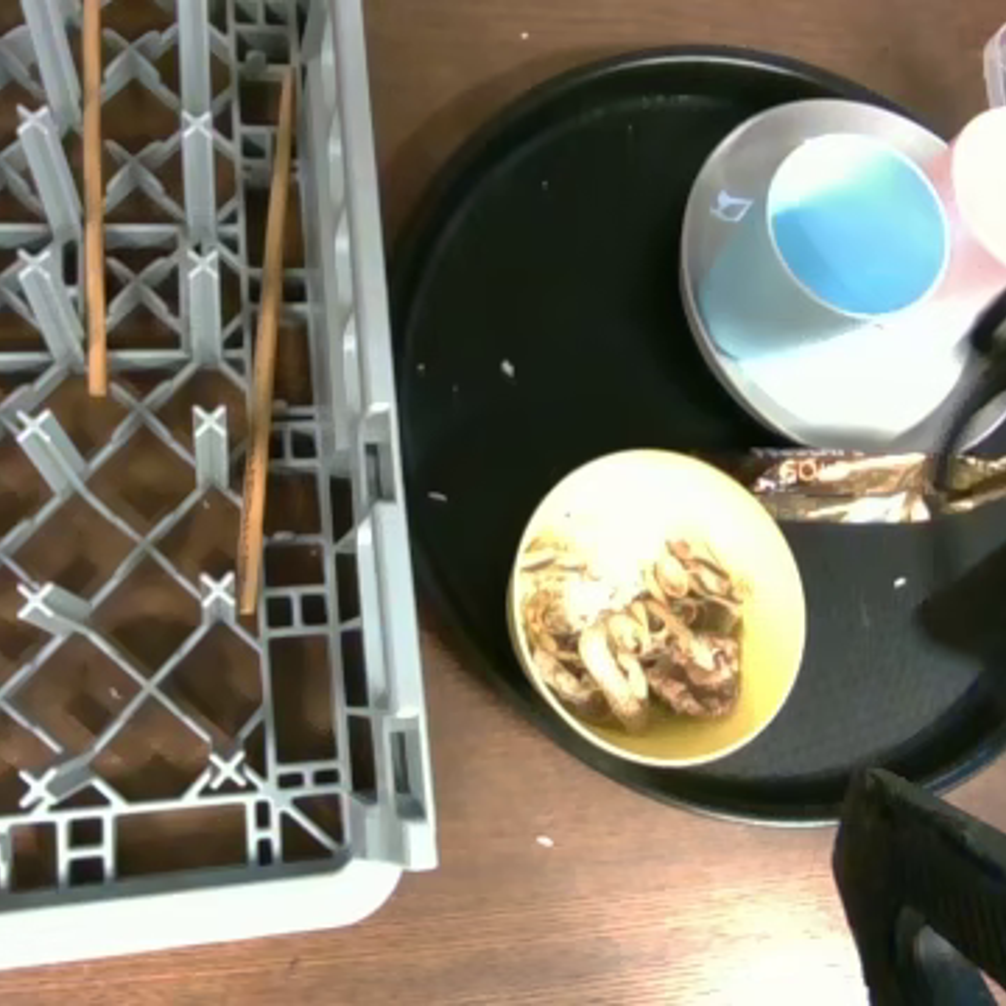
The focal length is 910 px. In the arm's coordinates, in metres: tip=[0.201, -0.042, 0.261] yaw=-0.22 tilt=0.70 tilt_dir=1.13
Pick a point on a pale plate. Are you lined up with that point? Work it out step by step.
Pale plate: at (839, 389)
Where the gripper would land, going straight down: (274, 743)
Gap right in the picture ≈ 0.262 m
Gap up in the picture ≈ 0.162 m
Picture right, in the arm's axes = (cos(yaw), sin(yaw)) = (cos(-0.22), sin(-0.22)) = (0.976, -0.218)
Picture up, in the arm's axes = (-sin(yaw), cos(yaw)) = (0.218, 0.976)
Move = gap right · picture right + gap up · picture up = 0.262 · (0.976, -0.218) + 0.162 · (0.218, 0.976) = (0.291, 0.101) m
Goal = tip + move = (0.201, -0.042) + (0.291, 0.101) = (0.492, 0.059) m
Distance to move = √(0.291² + 0.101²) = 0.308 m
Lined up (within 0.02 m)? 0.308 ≥ 0.02, so no
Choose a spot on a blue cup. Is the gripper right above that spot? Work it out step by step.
Blue cup: at (859, 224)
Where the gripper would land, going straight down: (274, 743)
Gap right in the picture ≈ 0.223 m
Gap up in the picture ≈ 0.204 m
Picture right, in the arm's axes = (cos(yaw), sin(yaw)) = (cos(-0.22), sin(-0.22)) = (0.976, -0.218)
Picture up, in the arm's axes = (-sin(yaw), cos(yaw)) = (0.218, 0.976)
Move = gap right · picture right + gap up · picture up = 0.223 · (0.976, -0.218) + 0.204 · (0.218, 0.976) = (0.262, 0.150) m
Goal = tip + move = (0.201, -0.042) + (0.262, 0.150) = (0.463, 0.108) m
Distance to move = √(0.262² + 0.150²) = 0.302 m
Lined up (within 0.02 m)? 0.302 ≥ 0.02, so no
